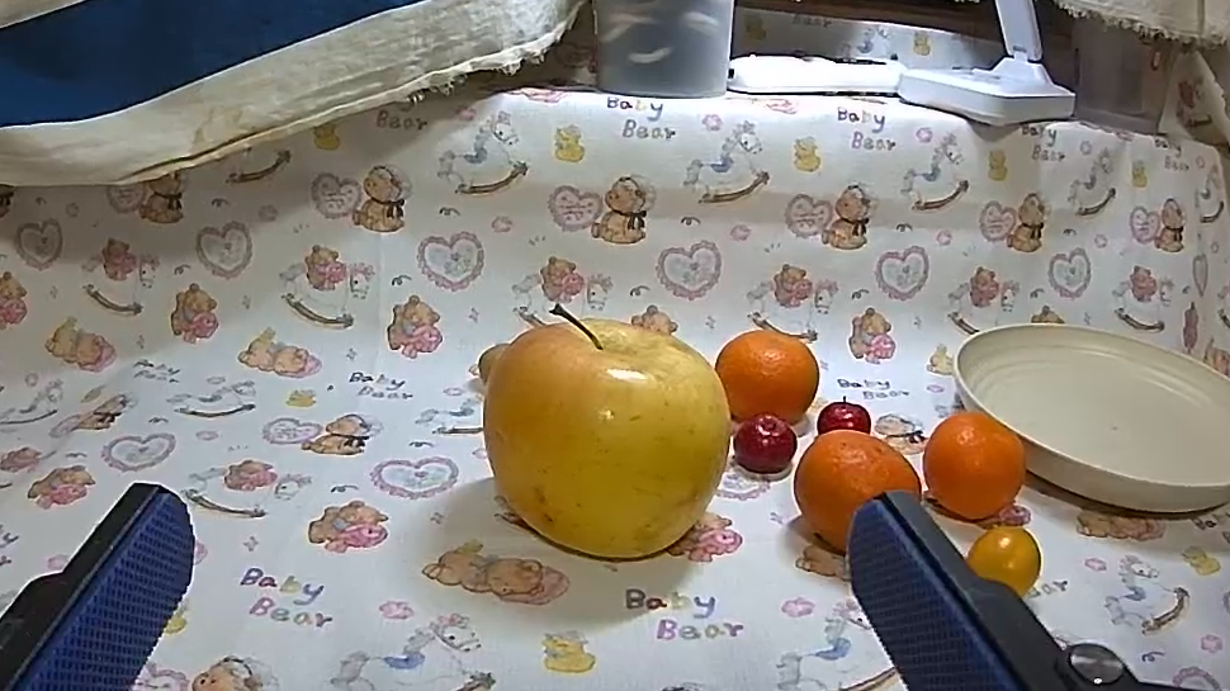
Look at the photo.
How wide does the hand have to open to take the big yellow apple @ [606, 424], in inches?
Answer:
3.3 inches
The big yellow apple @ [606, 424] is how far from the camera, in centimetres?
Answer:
24.3 centimetres
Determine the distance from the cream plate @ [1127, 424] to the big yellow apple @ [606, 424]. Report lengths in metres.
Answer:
0.299 metres
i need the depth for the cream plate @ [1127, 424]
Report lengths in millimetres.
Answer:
307 millimetres
